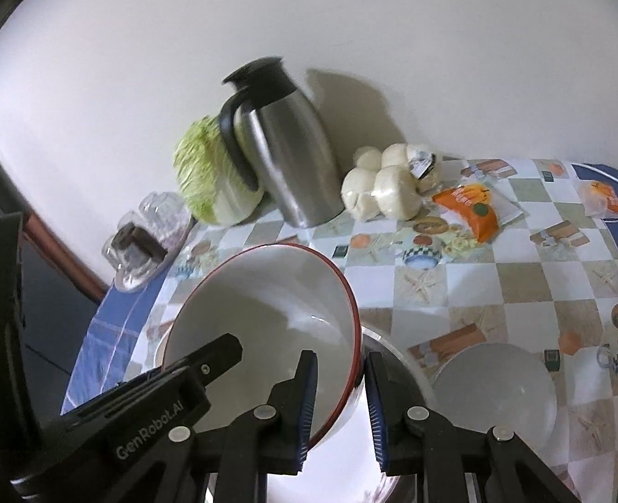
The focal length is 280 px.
(1) How far into the scene is point x=401, y=160, counting from the camera?
Solution: 39.4 cm.
(2) Depth comparison between point x=484, y=372 and point x=126, y=202: which is farther?
Solution: Point x=126, y=202.
(3) Give the depth of point x=149, y=358 relative to the camera.
Solution: 40.5 cm.
(4) Which is closest to the camera between point x=406, y=446 and point x=471, y=114?
Solution: Point x=406, y=446.
(5) What's the depth to point x=329, y=89?
Solution: 42.7 cm.
(6) how far between point x=471, y=114 and point x=149, y=358
Solution: 68.9 cm.
